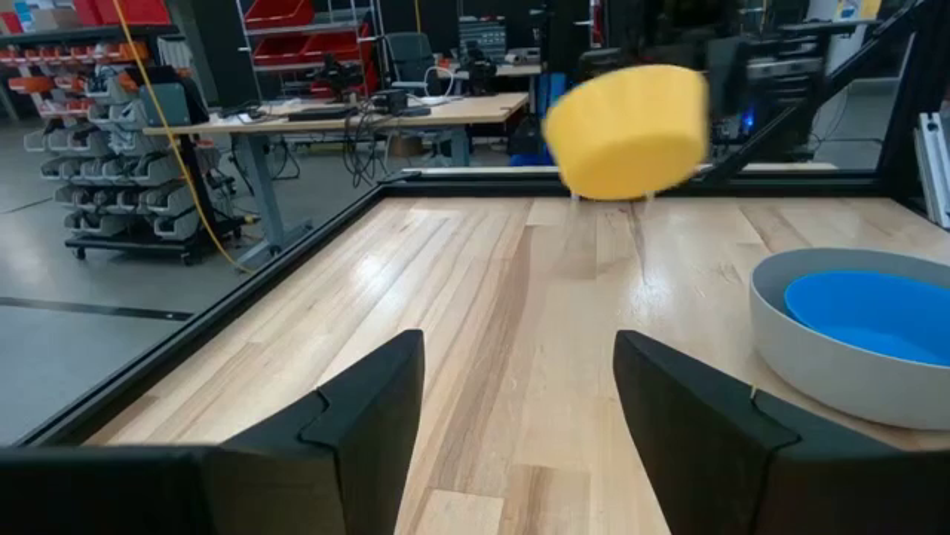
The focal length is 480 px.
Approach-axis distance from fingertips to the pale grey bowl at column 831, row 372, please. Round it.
Approximately 6 in.
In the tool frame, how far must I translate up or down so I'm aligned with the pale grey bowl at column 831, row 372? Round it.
Move the gripper 4 in down.
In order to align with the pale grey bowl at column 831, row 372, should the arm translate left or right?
Right, that's it.
